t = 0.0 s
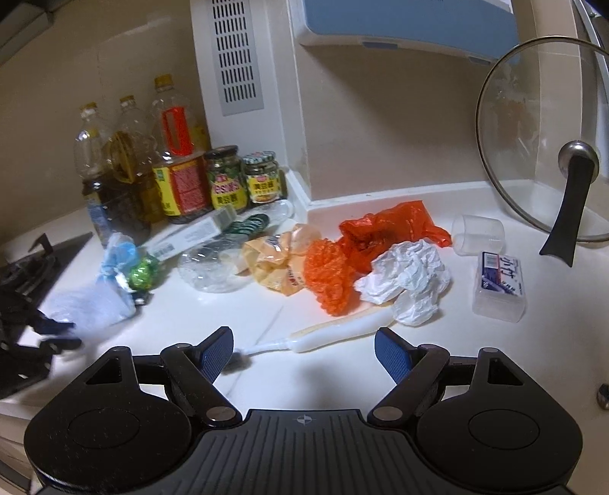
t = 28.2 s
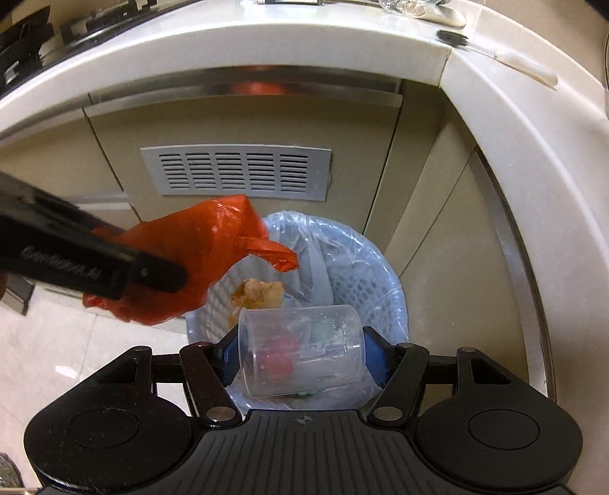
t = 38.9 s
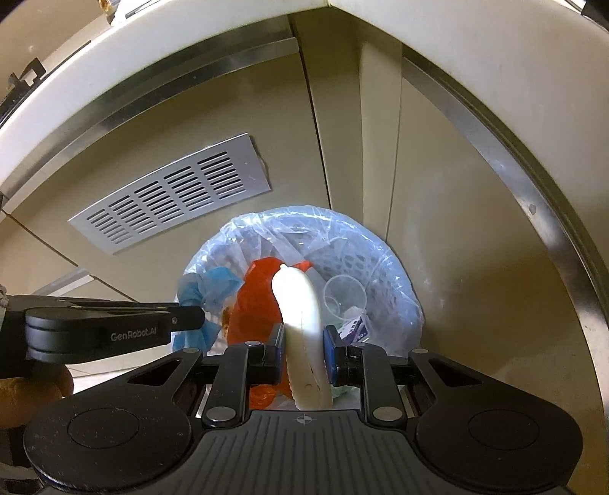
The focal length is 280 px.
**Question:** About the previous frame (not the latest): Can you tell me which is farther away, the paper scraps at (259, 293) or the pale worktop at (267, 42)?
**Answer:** the paper scraps

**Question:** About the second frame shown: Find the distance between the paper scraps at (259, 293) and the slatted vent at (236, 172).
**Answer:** roughly 150 mm

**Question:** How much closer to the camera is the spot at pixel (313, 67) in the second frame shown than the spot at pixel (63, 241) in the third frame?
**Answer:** 56 mm

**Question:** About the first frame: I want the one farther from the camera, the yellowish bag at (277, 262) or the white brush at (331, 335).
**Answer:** the yellowish bag

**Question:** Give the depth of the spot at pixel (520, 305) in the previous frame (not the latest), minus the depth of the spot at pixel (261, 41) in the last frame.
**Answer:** -39 mm

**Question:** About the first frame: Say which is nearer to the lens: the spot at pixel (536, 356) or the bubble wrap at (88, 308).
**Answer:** the spot at pixel (536, 356)

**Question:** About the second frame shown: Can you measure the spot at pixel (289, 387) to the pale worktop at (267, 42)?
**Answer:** roughly 227 mm

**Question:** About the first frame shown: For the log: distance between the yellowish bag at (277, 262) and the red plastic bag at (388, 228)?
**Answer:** roughly 122 mm

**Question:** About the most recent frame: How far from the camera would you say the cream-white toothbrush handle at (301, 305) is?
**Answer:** roughly 143 mm

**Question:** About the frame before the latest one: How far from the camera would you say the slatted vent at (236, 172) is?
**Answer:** roughly 317 mm

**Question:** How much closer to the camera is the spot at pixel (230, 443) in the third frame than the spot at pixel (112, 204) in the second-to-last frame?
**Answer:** 331 mm

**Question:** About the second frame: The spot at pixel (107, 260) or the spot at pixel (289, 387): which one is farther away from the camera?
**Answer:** the spot at pixel (289, 387)

